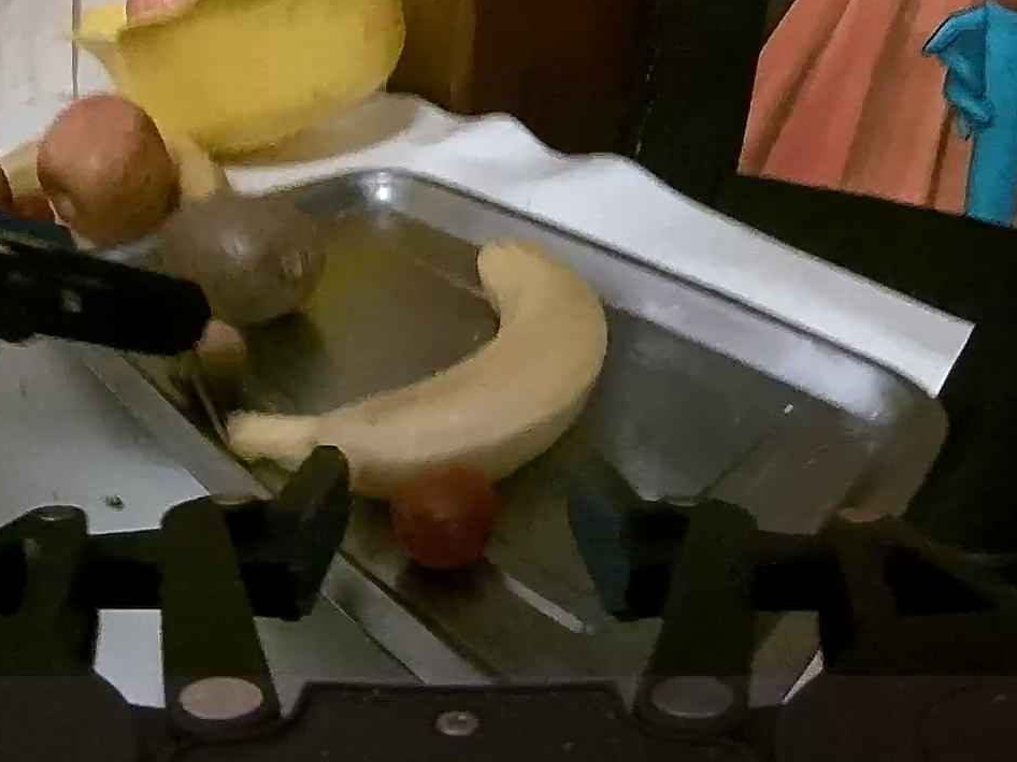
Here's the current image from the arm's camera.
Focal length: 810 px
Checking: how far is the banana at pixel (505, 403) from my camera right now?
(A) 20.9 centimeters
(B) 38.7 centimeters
(A) 20.9 centimeters
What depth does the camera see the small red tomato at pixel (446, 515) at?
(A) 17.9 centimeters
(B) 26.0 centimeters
(A) 17.9 centimeters
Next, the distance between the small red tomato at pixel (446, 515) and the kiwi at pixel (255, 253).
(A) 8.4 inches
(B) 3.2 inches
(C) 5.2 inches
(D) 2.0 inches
(C) 5.2 inches
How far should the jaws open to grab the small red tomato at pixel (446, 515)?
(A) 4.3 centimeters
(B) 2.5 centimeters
(B) 2.5 centimeters
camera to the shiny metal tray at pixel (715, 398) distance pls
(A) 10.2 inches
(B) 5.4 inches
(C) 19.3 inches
(A) 10.2 inches
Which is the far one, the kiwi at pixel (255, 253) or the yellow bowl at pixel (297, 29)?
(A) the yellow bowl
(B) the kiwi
(A) the yellow bowl
